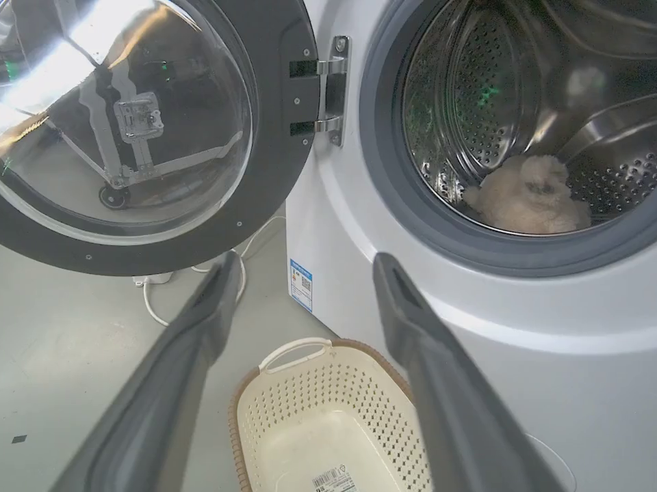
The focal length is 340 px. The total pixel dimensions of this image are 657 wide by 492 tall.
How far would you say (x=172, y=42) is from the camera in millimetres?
288

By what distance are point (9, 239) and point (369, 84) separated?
0.481 metres

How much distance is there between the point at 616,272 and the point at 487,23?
543mm

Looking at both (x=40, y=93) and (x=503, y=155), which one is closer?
(x=40, y=93)

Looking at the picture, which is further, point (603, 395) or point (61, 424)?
point (61, 424)

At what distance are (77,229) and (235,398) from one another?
0.916 feet

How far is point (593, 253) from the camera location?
1.073 ft

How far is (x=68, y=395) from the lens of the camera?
566 mm

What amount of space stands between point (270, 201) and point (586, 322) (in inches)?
15.61

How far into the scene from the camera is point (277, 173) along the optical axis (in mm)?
469

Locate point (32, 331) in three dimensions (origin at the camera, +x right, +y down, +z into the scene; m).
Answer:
(-0.654, 0.190, 0.672)

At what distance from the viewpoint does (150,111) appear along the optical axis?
0.312 m

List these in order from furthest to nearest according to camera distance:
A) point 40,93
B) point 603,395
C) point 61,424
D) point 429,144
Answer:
point 429,144
point 61,424
point 603,395
point 40,93

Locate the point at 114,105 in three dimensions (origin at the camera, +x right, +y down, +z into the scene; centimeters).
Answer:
(-20.6, -13.6, 30.3)

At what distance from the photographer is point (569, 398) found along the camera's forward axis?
379mm

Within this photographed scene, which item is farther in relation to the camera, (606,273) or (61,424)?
(61,424)

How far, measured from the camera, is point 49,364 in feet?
2.005

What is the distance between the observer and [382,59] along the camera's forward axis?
0.397 metres

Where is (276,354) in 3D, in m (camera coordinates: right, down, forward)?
(-0.075, 0.155, 0.475)

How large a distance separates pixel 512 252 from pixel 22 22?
0.533 meters

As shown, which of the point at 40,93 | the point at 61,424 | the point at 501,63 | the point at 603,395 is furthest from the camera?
the point at 501,63

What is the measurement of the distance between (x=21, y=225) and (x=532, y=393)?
0.639 meters

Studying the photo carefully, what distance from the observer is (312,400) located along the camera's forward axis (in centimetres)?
56.2
